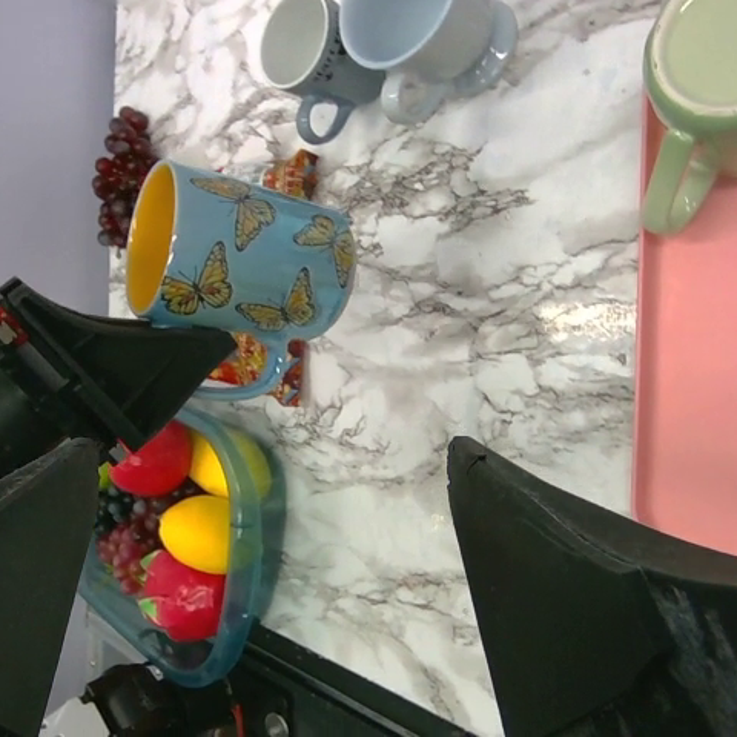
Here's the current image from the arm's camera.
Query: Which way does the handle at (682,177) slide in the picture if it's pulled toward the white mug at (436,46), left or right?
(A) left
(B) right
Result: A
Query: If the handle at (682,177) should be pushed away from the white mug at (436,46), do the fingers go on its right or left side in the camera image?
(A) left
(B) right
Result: A
